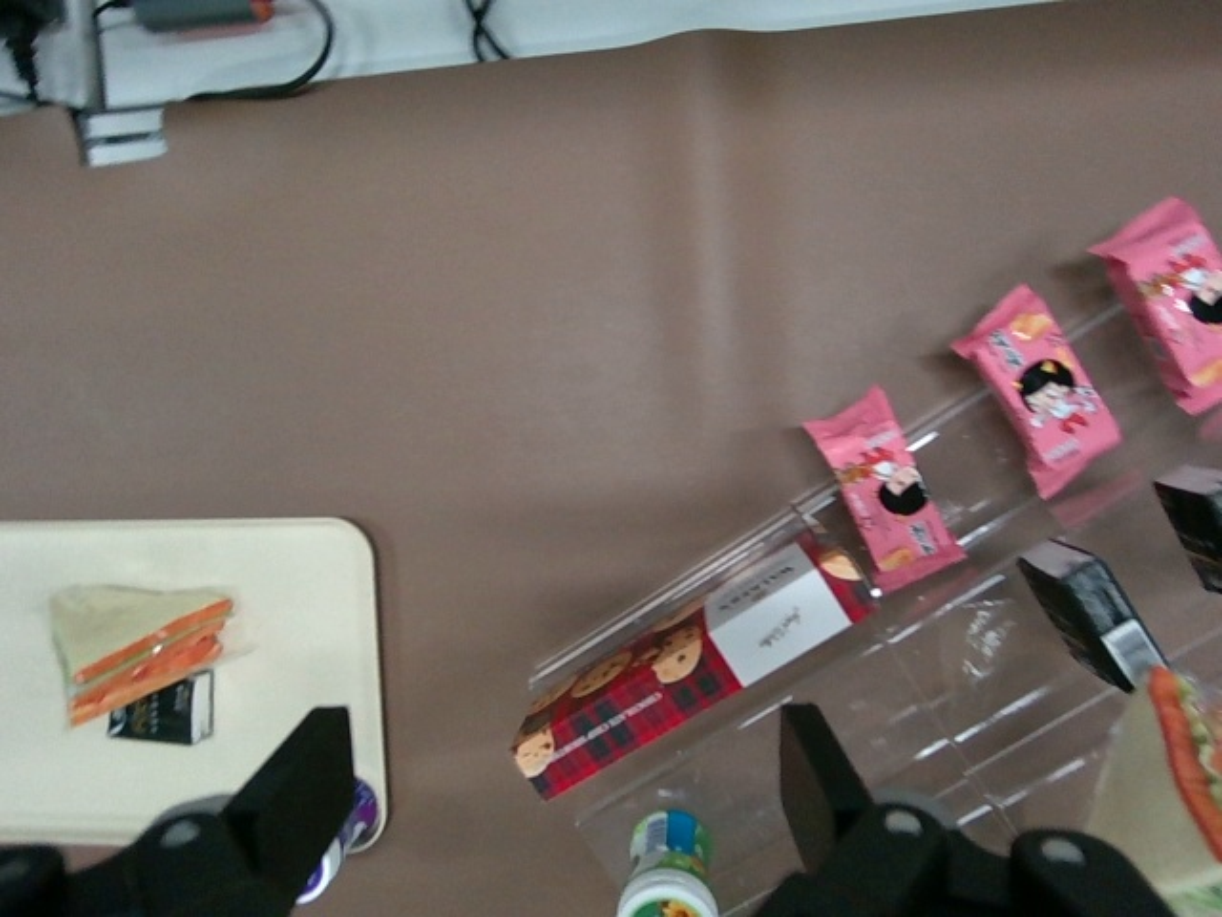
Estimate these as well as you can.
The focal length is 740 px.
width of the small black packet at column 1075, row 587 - 41 millimeters.
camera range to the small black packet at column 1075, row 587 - 377 millimeters.
